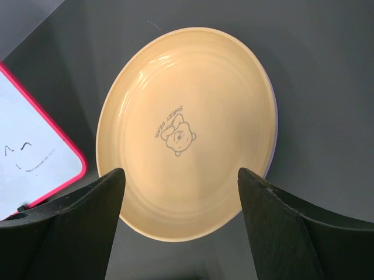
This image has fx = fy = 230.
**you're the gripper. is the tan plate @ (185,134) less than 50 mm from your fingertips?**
No

